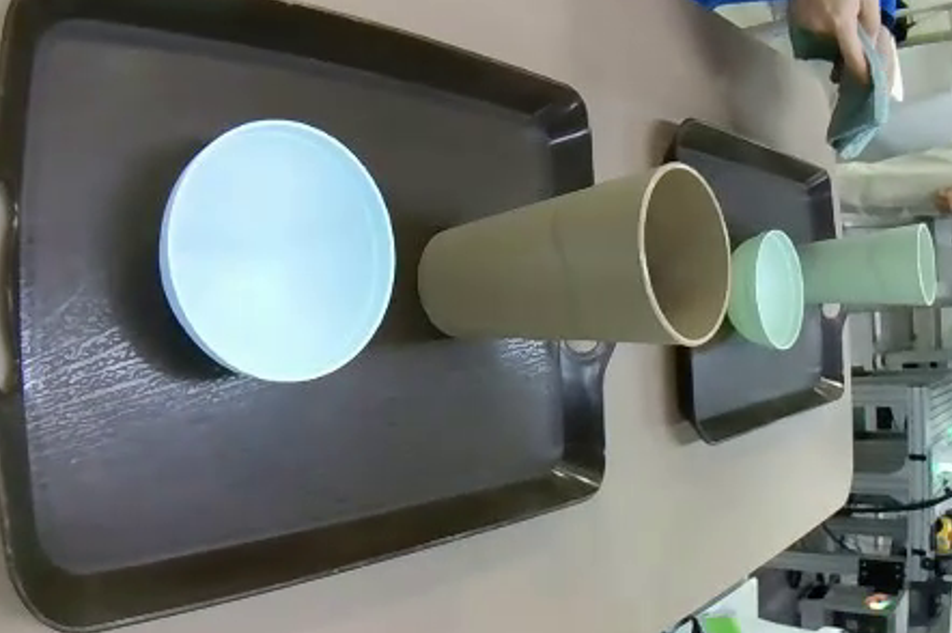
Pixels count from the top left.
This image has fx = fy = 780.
Q: I'm curious how wide the tan tumbler @ (619, 261) is. (in inches)
A: 2.8 inches
Q: From end to end, how long is the tan tumbler @ (619, 261), in inches?
A: 6.7 inches
Q: How far away from the viewer does the light blue bowl @ (278, 250) sit, in inches?
A: 13.6 inches
Q: How far is the brown tray @ (169, 483) to the light blue bowl @ (278, 250), in inches?
A: 4.7 inches
Q: Compute the depth of the tan tumbler @ (619, 261) in camera coordinates. (in inches)
A: 13.3 inches
